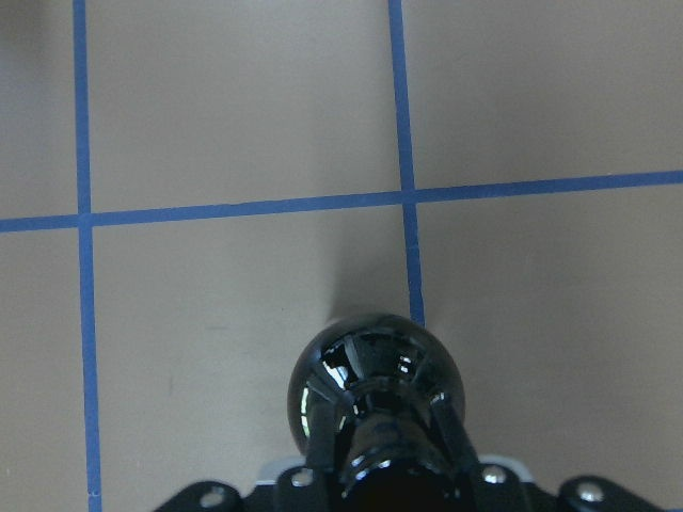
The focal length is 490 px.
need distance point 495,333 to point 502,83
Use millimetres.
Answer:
182 millimetres
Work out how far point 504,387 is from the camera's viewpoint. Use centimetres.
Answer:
35.1 centimetres
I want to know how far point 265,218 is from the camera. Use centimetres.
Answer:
36.1 centimetres
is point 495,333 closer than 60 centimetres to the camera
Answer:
yes
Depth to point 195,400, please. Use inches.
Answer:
14.0 inches
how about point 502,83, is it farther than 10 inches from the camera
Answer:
yes
